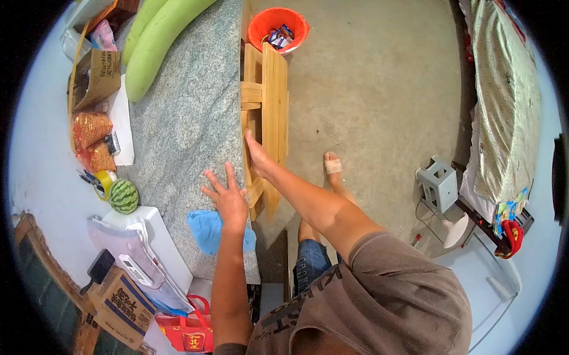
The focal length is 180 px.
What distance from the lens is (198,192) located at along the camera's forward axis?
48.9 centimetres

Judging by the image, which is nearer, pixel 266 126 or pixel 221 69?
pixel 221 69

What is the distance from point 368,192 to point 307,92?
0.798 metres

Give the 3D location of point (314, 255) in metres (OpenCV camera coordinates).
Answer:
(0.105, 0.320, 0.715)

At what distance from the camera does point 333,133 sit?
103.1 centimetres

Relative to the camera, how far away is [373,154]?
1109mm

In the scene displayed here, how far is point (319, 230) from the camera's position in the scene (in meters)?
0.369

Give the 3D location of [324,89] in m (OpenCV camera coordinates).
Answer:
(0.197, -0.500, 0.921)

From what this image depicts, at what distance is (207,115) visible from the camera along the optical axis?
1.306 feet

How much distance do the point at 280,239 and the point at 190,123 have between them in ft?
3.737

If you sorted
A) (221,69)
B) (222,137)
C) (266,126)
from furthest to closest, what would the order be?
(266,126), (222,137), (221,69)

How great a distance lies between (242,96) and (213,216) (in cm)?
35.1

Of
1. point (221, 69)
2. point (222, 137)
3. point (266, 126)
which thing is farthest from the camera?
point (266, 126)

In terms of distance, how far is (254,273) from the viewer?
0.652 meters

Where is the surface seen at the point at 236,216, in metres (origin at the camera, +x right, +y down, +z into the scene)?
(-0.120, 0.085, 0.403)

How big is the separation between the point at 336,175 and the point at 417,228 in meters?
1.156

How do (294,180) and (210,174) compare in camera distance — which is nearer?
(294,180)

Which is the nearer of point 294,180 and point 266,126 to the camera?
point 294,180

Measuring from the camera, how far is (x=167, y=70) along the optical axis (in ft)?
1.096

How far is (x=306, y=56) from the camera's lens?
86.8 cm

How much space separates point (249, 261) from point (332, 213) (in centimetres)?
42.5

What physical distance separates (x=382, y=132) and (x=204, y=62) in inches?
41.61

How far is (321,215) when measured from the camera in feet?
1.184
